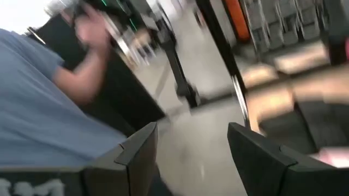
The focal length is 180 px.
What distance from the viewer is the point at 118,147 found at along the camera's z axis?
0.07 m

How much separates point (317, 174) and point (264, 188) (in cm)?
2.8

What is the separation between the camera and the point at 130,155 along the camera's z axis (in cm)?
6.4

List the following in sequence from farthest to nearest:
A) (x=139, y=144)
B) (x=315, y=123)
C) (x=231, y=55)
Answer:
(x=231, y=55)
(x=315, y=123)
(x=139, y=144)

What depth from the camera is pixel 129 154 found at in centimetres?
6.5

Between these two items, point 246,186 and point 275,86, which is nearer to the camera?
point 246,186

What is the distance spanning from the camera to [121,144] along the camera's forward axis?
2.93 inches

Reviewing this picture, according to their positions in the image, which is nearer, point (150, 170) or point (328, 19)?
point (150, 170)

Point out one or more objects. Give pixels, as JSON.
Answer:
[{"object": "blue sleeve", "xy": [43, 57]}]

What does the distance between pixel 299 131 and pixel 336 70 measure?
27.8 centimetres

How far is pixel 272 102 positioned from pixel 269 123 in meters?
0.10

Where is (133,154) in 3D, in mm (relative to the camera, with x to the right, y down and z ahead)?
(-16, 21, 65)

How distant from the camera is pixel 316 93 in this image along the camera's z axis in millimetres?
577

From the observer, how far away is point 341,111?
0.50 meters

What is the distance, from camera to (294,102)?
23.34 inches

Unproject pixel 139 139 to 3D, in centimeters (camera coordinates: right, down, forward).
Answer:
(-1.6, 1.8, 7.9)

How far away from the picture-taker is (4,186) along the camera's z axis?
0.04m

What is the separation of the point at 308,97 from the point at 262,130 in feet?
0.62
